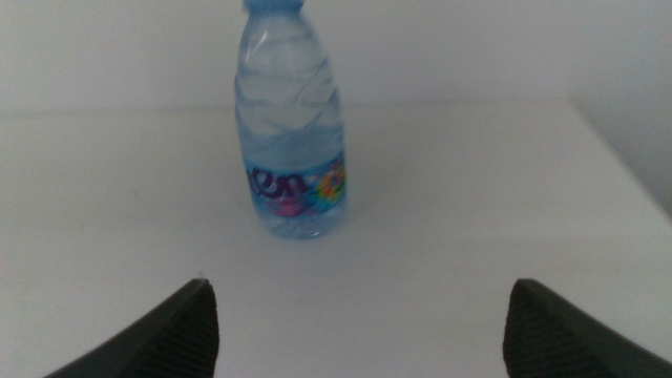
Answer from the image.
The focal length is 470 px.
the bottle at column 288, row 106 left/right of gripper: left
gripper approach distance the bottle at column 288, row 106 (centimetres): 15.5
